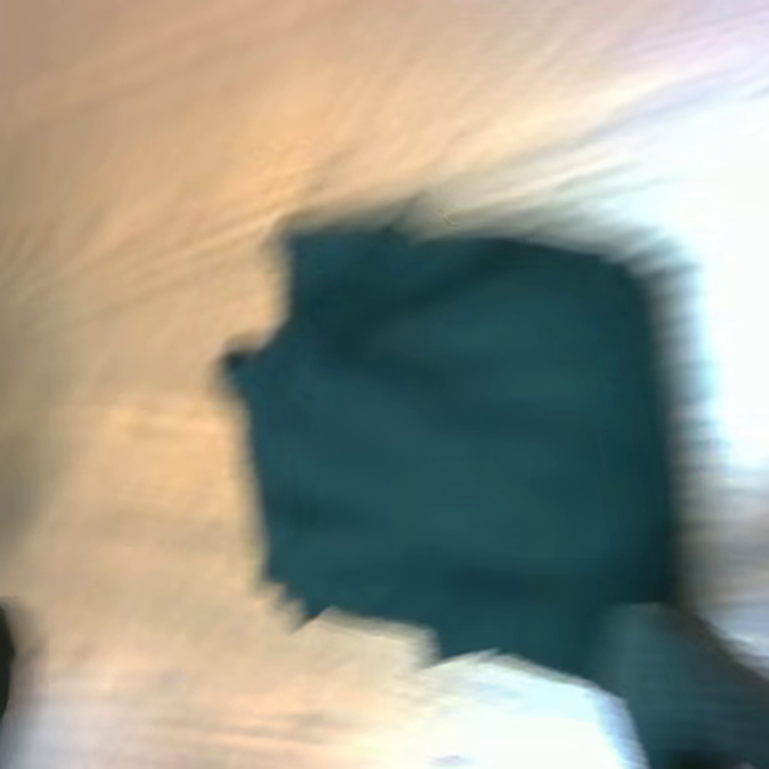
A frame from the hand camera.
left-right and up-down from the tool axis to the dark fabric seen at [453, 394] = right: 5.5 cm, down: 5.1 cm
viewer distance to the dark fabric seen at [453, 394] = 28.4 cm
